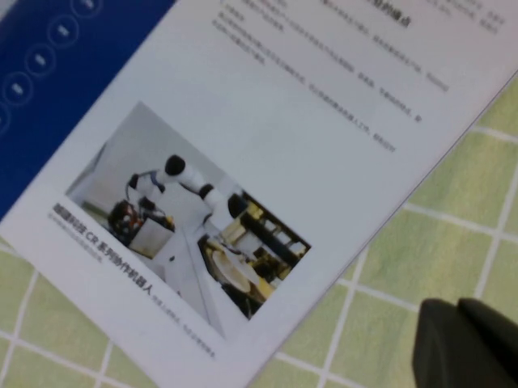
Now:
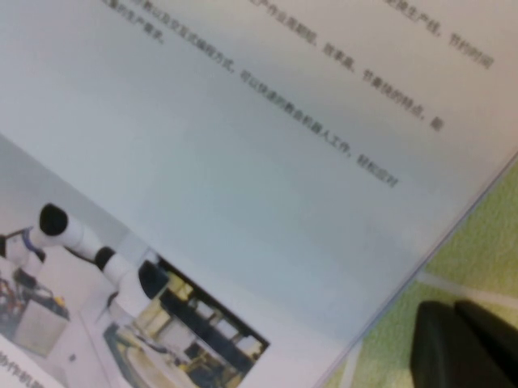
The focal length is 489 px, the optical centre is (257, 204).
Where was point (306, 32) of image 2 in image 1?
[348, 66]
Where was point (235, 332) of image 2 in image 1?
[289, 240]
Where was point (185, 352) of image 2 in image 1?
[254, 253]
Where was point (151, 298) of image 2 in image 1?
[234, 218]
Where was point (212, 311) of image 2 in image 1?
[275, 226]
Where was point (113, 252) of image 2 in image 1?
[212, 187]
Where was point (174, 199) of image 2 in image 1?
[258, 155]
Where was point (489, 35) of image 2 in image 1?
[446, 75]
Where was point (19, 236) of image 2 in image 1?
[149, 175]
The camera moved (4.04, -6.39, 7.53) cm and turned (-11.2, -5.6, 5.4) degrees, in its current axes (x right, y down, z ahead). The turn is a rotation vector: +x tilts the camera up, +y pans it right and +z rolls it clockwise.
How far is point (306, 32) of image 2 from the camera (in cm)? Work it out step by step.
Match in image 1: (348, 66)
Lens distortion: small
Without the rotation = (348, 66) rotated by (11.2, 5.6, -5.4) degrees = (389, -61)
Shift in y = -61 - 32 = -93 px
Pixels from centre = -61 - 204 = -265 px
Depth = (focal length * move down - pixels from centre * move ahead) / shift = (489 * (-6.39) - (-265) * 7.53) / (-93) = (-3124.71 - (-1995.45)) / (-93) = -1129.26 / (-93) = 12.1 cm
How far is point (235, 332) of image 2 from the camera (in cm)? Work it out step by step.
Match in image 1: (289, 240)
Lens distortion: small
Without the rotation = (289, 240) rotated by (11.2, 5.6, -5.4) degrees = (337, 138)
Shift in y = 138 - 332 = -194 px
Pixels from centre = 138 - 204 = -66 px
Depth = (focal length * move down - pixels from centre * move ahead) / shift = (489 * (-6.39) - (-66) * 7.53) / (-194) = (-3124.71 - (-496.98)) / (-194) = -2627.73 / (-194) = 13.5 cm
